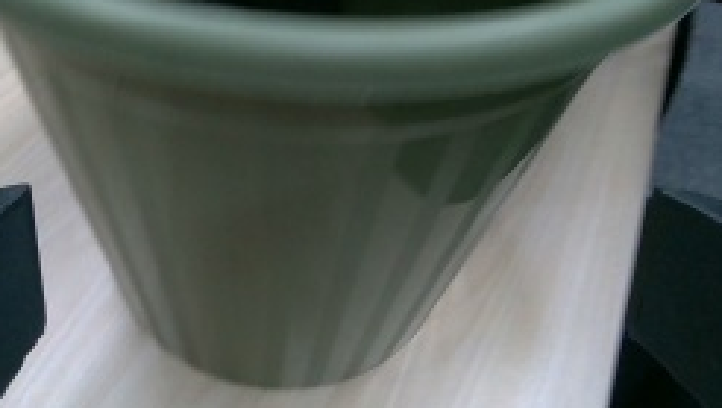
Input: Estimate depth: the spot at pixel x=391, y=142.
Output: 13.5 cm
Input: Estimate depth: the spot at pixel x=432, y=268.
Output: 20.5 cm
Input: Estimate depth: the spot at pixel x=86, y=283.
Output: 28.6 cm
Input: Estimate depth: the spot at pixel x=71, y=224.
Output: 30.4 cm
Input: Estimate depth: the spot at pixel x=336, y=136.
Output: 13.2 cm
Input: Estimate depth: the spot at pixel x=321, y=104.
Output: 12.2 cm
